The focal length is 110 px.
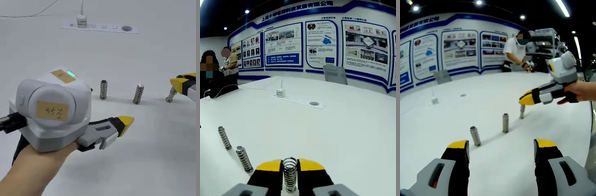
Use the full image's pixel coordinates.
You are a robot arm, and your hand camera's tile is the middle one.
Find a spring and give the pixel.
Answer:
[289,174]

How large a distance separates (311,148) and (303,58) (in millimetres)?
2253

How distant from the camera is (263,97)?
1.721 ft

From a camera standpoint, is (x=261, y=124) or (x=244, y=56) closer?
(x=261, y=124)

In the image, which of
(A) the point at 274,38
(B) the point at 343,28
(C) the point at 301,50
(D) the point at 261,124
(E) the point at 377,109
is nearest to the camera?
(D) the point at 261,124

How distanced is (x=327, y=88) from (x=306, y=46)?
173.7cm

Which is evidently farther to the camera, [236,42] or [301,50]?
[236,42]

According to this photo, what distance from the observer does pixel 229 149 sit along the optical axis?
0.183 metres

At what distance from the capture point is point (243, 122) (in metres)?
0.297

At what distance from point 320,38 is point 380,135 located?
213.1 centimetres

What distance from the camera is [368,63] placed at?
5.221 ft

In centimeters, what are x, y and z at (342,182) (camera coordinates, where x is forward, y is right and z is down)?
(12.7, 7.8, 13.6)

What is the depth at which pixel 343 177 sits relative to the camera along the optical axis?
0.446 feet

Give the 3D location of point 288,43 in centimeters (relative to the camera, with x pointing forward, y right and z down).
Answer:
(229.1, -20.0, -129.8)

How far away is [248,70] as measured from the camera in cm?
333.4

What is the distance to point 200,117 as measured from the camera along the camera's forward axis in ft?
0.984

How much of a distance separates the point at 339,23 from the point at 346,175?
2.277 meters

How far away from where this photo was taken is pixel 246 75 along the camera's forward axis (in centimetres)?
345.3
